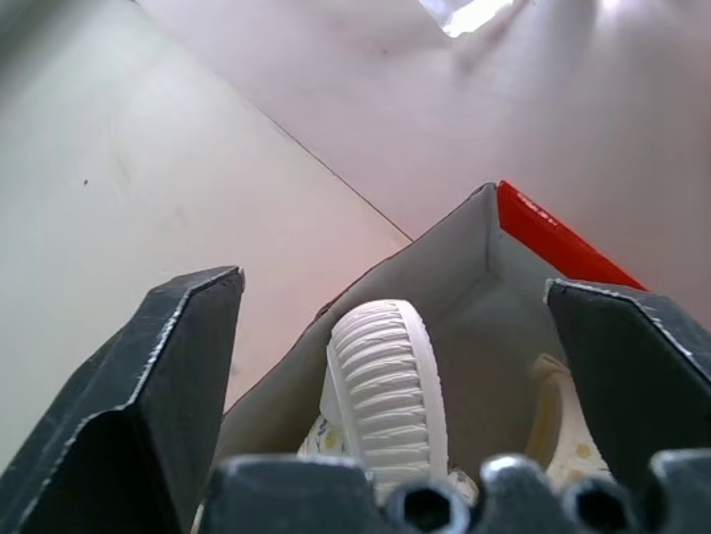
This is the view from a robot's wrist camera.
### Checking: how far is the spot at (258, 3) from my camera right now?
31.8 cm

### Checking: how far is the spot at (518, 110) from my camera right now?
25.1 cm

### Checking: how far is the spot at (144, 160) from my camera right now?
28.8 cm

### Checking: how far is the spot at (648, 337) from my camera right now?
7.0 cm

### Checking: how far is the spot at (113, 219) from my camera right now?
27.6 cm

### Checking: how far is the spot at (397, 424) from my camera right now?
14.8 cm

